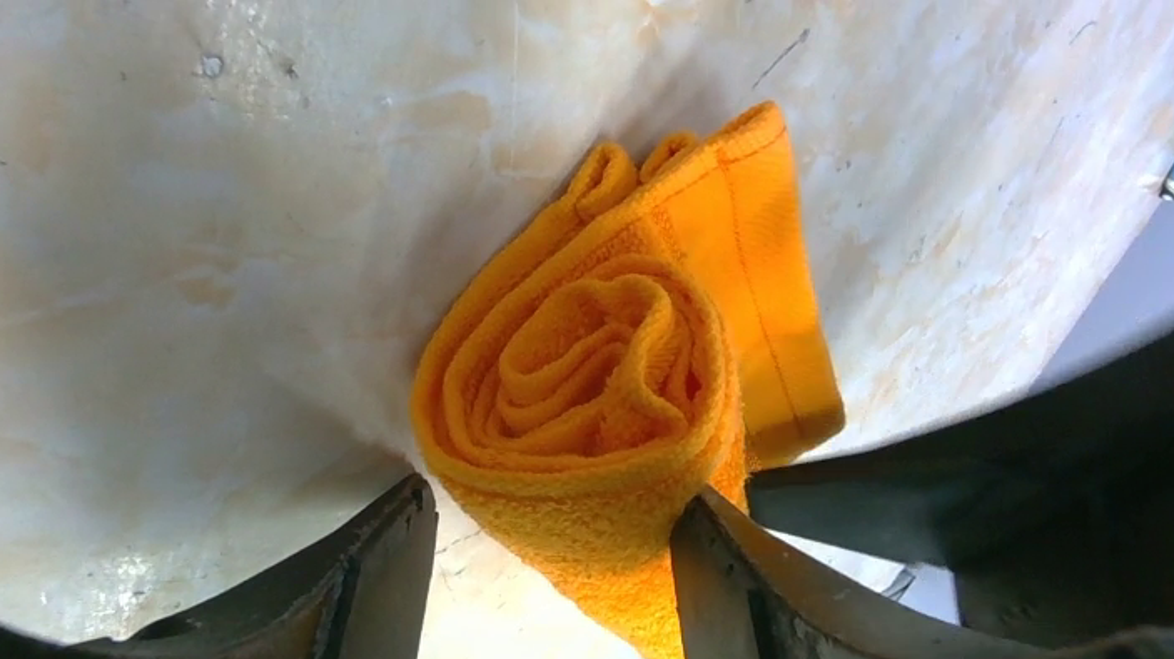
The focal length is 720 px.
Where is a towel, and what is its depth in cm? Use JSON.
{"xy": [625, 372], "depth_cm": 11.8}
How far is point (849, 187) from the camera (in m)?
0.206
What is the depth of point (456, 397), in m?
0.126
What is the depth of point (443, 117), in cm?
10.9
